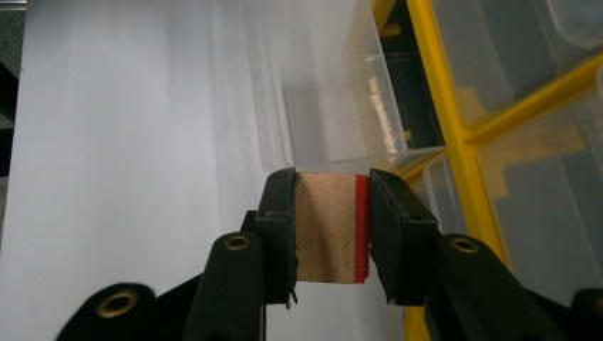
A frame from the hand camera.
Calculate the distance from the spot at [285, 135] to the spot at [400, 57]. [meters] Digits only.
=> 0.122
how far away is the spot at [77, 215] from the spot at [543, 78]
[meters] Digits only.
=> 0.306
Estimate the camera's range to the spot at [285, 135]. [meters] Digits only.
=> 0.274
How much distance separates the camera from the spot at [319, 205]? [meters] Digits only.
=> 0.081
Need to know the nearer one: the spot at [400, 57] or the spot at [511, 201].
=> spot at [511, 201]
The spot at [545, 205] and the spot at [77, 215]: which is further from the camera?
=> spot at [77, 215]
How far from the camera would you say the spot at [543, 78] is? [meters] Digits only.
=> 0.114
